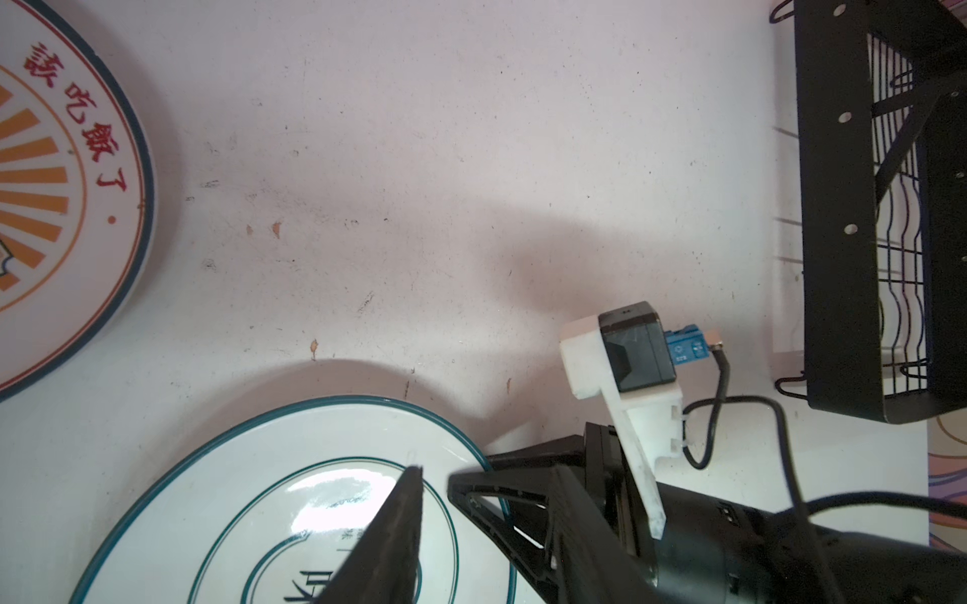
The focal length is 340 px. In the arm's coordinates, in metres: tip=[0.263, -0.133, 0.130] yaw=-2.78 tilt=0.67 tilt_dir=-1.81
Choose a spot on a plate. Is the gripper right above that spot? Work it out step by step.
Plate: at (246, 527)
Where the gripper would land: (411, 407)
Error right in the picture ~ -0.077 m
Error up in the picture ~ -0.048 m
Picture right, in the arm's axes = (cos(yaw), sin(yaw)) = (cos(-2.78), sin(-2.78)) = (-0.935, -0.354)
Picture up, in the arm's axes = (-sin(yaw), cos(yaw)) = (0.354, -0.935)
Move = error right * picture right + error up * picture up = -0.077 * (-0.935, -0.354) + (-0.048) * (0.354, -0.935) = (0.055, 0.072) m
Target = tip + move = (0.263, -0.133) + (0.055, 0.072) = (0.318, -0.061) m
Distance to move = sqrt(0.055**2 + 0.072**2) = 0.091 m
Lined up (within 0.02 m)? 0.091 >= 0.02, so no
